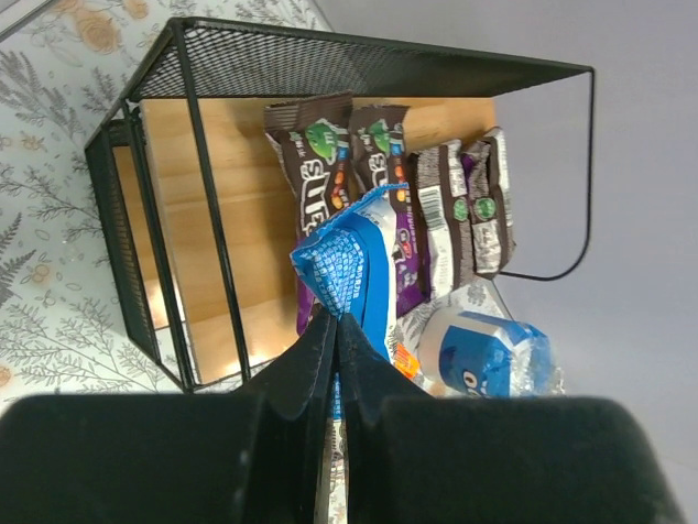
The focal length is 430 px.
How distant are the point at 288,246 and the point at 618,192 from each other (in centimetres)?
34.8

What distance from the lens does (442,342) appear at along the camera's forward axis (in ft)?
1.837

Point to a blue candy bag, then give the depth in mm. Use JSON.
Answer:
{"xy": [355, 258], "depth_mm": 134}

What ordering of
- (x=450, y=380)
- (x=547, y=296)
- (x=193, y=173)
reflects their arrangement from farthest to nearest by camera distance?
(x=547, y=296) > (x=450, y=380) > (x=193, y=173)

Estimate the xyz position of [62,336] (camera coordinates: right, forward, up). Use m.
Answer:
(-0.226, 0.331, -0.058)

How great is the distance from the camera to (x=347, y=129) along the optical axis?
0.253m

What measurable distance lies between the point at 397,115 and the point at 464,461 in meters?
0.279

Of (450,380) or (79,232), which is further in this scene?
(450,380)

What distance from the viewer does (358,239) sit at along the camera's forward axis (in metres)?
0.136

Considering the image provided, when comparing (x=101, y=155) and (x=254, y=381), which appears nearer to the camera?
(x=254, y=381)

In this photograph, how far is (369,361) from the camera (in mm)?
96

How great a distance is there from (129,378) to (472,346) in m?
0.376

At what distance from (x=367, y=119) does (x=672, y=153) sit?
28.0 centimetres

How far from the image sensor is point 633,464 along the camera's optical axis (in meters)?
0.031

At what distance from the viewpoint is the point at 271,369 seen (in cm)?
9.1

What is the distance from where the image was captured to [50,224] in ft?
1.048

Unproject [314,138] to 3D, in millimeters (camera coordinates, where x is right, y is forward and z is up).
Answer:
(-19, 237, 68)

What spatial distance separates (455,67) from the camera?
24.2 centimetres
